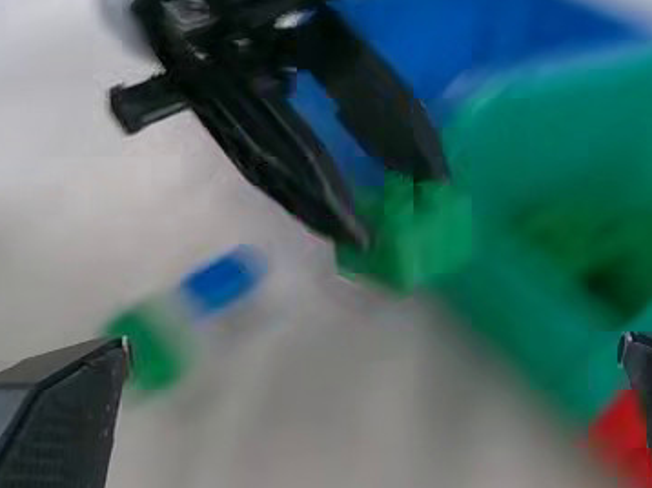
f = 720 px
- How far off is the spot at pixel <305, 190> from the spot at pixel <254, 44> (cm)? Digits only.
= 5.7
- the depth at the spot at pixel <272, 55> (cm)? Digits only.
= 23.5
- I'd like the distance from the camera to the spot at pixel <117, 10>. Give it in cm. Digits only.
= 21.3
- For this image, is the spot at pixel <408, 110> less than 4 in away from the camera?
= No.
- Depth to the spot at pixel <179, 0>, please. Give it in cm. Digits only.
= 20.8
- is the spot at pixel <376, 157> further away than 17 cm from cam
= Yes.
